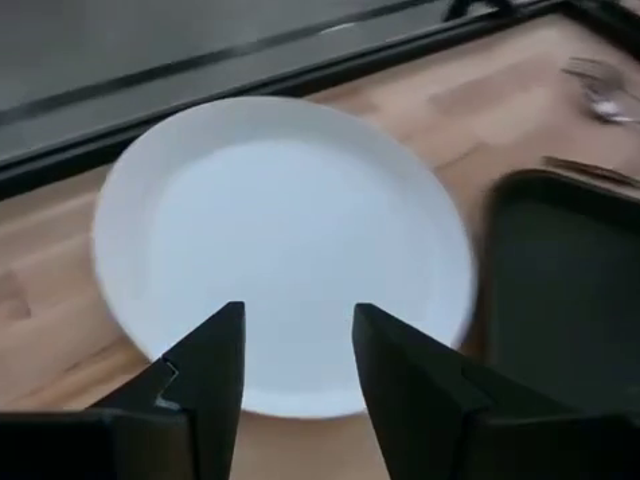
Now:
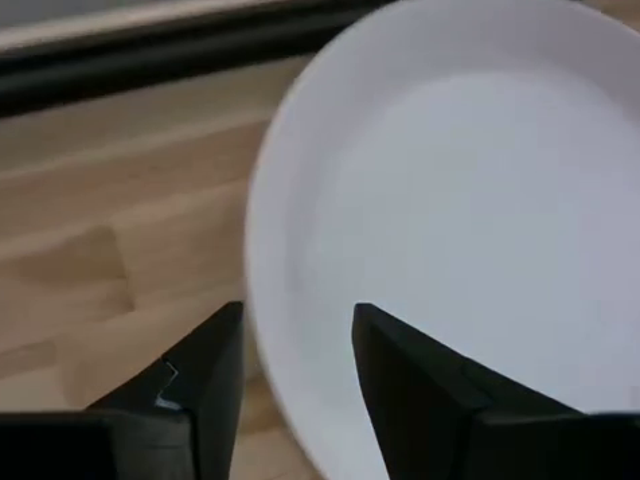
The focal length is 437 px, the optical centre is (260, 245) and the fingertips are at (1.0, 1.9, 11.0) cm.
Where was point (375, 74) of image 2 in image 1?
[175, 152]
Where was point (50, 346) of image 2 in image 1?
out of view
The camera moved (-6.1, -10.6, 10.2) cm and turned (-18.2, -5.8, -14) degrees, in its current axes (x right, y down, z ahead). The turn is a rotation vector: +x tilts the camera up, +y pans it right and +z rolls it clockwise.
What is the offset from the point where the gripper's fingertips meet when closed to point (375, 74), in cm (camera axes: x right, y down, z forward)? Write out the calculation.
Same point in image 1: (175, 152)
Lens distortion: small
With the camera's turn undone = (175, 152) rotated by (18.2, 5.8, 14) degrees = (258, -21)
Disparity in x = 258 − 375 = -117 px
Pixels from centre = 258 − 260 = -2 px
Depth = (focal length × move right − pixels from centre × move ahead) / disparity = (437 × (-6.1) − (-2) × 10.2) / (-117) = (-2665.7 − (-20.4)) / (-117) = -2645.3 / (-117) = 22.6 cm
Right of the camera = (x − centre x) × depth / focal length = (375 − 260) × 22.6 / 437 = 5.9 cm
Down from the camera = (y − centre y) × depth / focal length = (74 − 245) × 22.6 / 437 = -8.8 cm
Offset = (right, down, depth) − fingertips = (5.9, -8.8, 22.6) − (1.0, 1.9, 11.0) = (4.9, -10.7, 11.6) cm
Is that point where the fingertips would close? no
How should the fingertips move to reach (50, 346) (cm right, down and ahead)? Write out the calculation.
Same point in image 1: out of view, so can't triangulate
Depth ≈ 17.9 cm
Right of the camera = (x − centre x) × depth / focal length = (50 − 260) × 17.9 / 437 = -8.6 cm
Down from the camera = (y − centre y) × depth / focal length = (346 − 245) × 17.9 / 437 = 4.1 cm
Offset = (right, down, depth) − fingertips = (-8.6, 4.1, 17.9) − (1.0, 1.9, 11.0) = (-9.6, 2.2, 6.9) cm
Is that point where the fingertips would close? no
